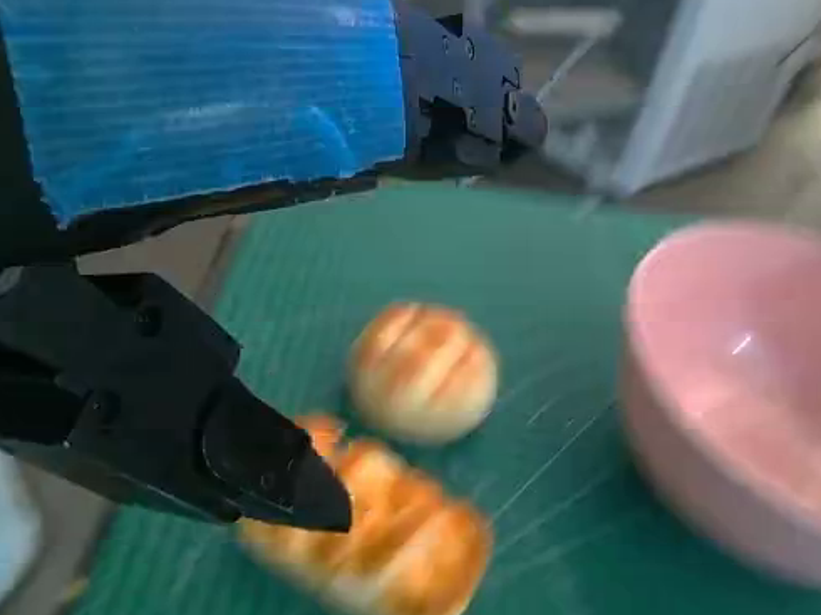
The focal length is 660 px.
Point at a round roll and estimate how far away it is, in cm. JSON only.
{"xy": [419, 371], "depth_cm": 32.0}
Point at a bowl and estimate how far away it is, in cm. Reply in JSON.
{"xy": [793, 394], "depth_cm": 38.8}
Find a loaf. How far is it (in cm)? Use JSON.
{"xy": [384, 538], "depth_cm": 25.3}
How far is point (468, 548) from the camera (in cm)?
26.1
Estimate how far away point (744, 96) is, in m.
1.627
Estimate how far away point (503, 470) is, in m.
0.342
